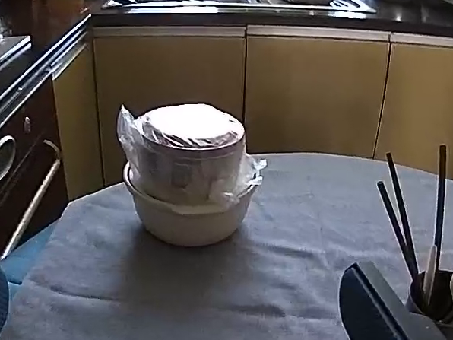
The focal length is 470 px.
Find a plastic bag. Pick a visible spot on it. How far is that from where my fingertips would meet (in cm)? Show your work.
Where the fingertips would meet: at (169, 262), depth ≈ 13.1 cm
Plastic bag: at (185, 152), depth ≈ 55.0 cm
Forward = object depth - fingertip depth = 55.0 - 13.1 = 41.9 cm
Right of the fingertips ≈ 1.8 cm
Down from the fingertips ≈ -2.1 cm
Distance = sqrt(forward^2 + right^2 + down^2) = sqrt(41.9^2 + 1.8^2 + (-2.1)^2) = 42.0 cm
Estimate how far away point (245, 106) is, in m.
1.313
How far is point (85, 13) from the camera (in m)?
1.246
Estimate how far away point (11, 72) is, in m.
0.786
